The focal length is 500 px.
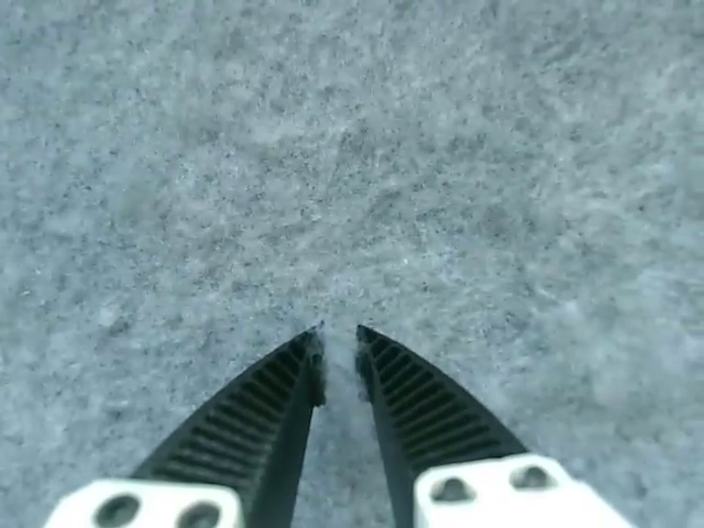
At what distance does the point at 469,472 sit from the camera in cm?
7.7

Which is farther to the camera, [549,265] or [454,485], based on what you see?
[549,265]

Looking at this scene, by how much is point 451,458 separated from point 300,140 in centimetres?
9.1

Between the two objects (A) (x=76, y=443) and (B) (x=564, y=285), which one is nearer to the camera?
(B) (x=564, y=285)

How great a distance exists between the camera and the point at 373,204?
134 millimetres

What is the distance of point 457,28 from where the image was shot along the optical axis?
0.429ft

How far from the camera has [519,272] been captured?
12.6 cm

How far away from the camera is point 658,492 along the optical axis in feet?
0.39

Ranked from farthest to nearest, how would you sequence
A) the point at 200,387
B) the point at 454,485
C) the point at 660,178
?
the point at 200,387 → the point at 660,178 → the point at 454,485

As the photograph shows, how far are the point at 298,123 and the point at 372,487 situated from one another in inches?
3.95

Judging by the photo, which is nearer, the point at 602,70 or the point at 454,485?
the point at 454,485

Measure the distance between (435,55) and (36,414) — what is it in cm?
15.6

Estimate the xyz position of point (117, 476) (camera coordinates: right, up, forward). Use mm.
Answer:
(-68, -62, 145)

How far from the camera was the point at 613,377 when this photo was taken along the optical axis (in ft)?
0.40

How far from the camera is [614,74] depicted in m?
0.12

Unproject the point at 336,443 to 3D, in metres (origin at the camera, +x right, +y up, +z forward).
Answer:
(-0.004, -0.049, 0.134)

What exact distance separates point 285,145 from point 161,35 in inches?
2.02

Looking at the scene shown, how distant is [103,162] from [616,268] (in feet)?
0.47

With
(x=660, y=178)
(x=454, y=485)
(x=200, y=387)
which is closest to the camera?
(x=454, y=485)

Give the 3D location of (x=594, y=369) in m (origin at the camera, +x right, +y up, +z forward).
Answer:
(0.059, -0.026, 0.122)

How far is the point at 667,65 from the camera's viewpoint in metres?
0.12

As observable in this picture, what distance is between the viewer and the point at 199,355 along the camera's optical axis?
0.14 m

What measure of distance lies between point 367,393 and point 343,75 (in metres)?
0.09
